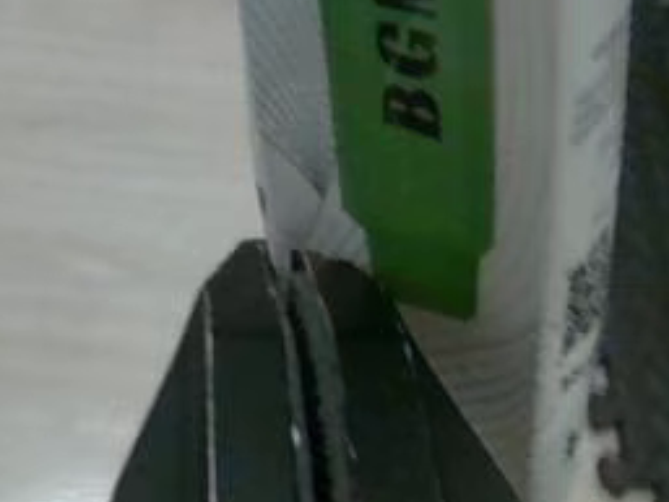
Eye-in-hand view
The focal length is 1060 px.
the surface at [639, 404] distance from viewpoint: 86.4 centimeters.
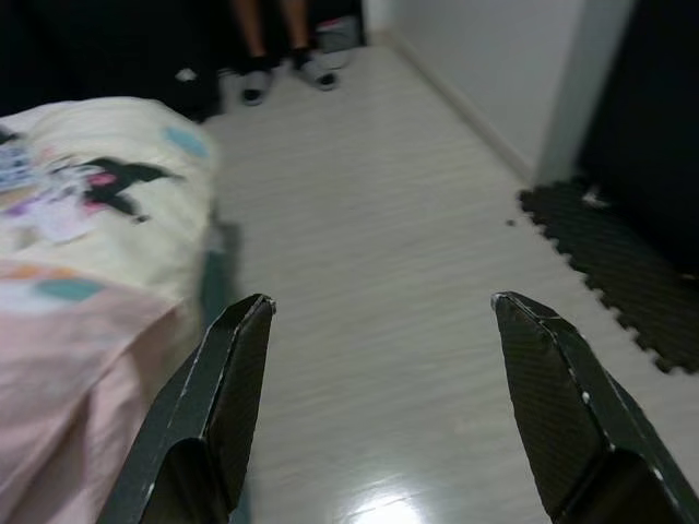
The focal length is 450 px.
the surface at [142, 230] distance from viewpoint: 58.2 centimeters.
